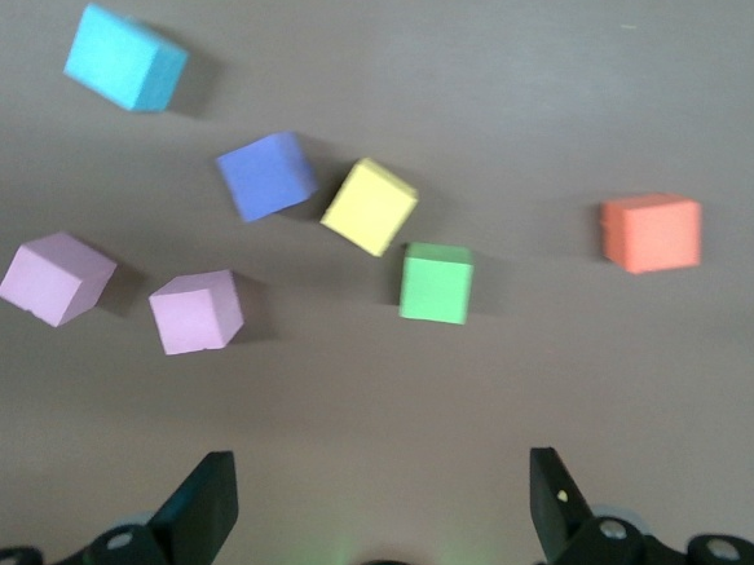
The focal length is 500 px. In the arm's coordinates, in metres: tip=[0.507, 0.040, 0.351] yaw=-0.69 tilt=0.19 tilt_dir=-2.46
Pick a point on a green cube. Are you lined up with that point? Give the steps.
Green cube: at (437, 272)
Spot straight below the gripper: (416, 226)
Error right in the image ≈ 0.021 m
Error up in the image ≈ -0.030 m
Image right, in the arm's axes = (cos(yaw), sin(yaw)) = (cos(-0.69), sin(-0.69)) = (0.771, -0.637)
Image up, in the arm's axes = (-sin(yaw), cos(yaw)) = (0.637, 0.771)
Move = error right · image right + error up · image up = 0.021 · (0.771, -0.637) + (-0.030) · (0.637, 0.771) = (-0.003, -0.037) m
Goal = tip + move = (0.507, 0.040) + (-0.003, -0.037) = (0.504, 0.003) m
Length of the move = √((-0.003)² + (-0.037)²) = 0.037 m
Lined up (within 0.02 m)? 0.037 ≥ 0.02, so no
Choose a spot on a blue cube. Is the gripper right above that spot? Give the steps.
Blue cube: at (131, 65)
Spot straight below the gripper: (416, 226)
Error right in the image ≈ -0.235 m
Error up in the image ≈ 0.151 m
Image right, in the arm's axes = (cos(yaw), sin(yaw)) = (cos(-0.69), sin(-0.69)) = (0.771, -0.637)
Image up, in the arm's axes = (-sin(yaw), cos(yaw)) = (0.637, 0.771)
Move = error right · image right + error up · image up = -0.235 · (0.771, -0.637) + 0.151 · (0.637, 0.771) = (-0.085, 0.266) m
Goal = tip + move = (0.507, 0.040) + (-0.085, 0.266) = (0.422, 0.306) m
Length of the move = √((-0.085)² + 0.266²) = 0.279 m
Lined up (within 0.02 m)? 0.279 ≥ 0.02, so no
